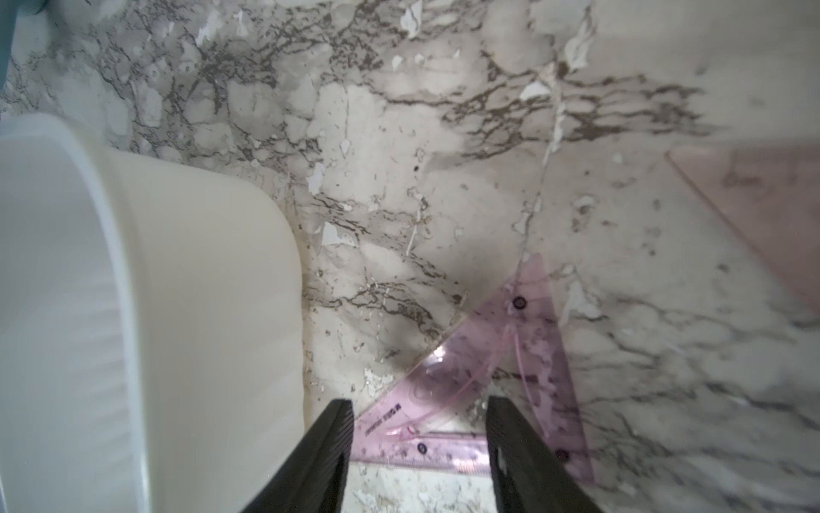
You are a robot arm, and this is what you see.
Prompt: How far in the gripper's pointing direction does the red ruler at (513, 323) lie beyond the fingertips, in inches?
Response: 0.5 in

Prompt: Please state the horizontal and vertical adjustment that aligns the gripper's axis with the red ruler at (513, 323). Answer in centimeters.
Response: Right 3.2 cm, then up 2.8 cm

